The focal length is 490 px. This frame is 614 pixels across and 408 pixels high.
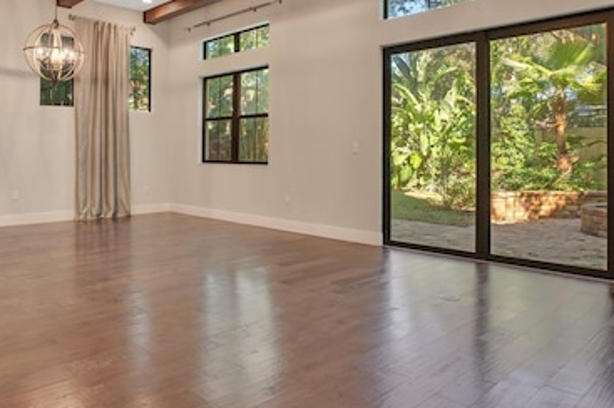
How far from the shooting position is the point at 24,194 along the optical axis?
7446 mm

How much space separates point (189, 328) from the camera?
3.19m

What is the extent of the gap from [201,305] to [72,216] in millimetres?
5297

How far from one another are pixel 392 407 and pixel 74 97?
742cm

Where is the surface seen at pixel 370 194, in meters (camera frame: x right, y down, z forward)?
(0.75, -0.13, 5.98)

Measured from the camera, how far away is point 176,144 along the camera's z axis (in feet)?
29.6

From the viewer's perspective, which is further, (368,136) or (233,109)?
(233,109)

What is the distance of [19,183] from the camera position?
7.38 meters

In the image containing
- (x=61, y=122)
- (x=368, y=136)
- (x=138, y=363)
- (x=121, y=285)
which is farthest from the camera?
(x=61, y=122)

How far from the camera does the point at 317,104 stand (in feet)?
21.4

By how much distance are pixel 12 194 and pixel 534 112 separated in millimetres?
7208

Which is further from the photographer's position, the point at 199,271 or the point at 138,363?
the point at 199,271

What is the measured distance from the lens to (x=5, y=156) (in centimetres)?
721

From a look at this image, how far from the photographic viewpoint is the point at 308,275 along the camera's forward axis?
4.54 meters

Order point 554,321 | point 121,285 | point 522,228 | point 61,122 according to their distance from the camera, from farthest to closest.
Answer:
point 61,122 → point 522,228 → point 121,285 → point 554,321

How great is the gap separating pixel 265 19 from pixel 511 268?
15.7 feet

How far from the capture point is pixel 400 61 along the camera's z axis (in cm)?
573

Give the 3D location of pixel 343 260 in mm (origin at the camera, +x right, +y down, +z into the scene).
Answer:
(368, 558, 5175)

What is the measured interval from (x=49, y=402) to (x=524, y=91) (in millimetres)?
4650

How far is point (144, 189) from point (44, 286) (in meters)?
4.99

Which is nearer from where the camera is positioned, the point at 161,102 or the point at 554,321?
the point at 554,321

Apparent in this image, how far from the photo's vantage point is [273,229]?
7.11 meters

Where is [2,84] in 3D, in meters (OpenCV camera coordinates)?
(-4.61, -1.81, 7.07)
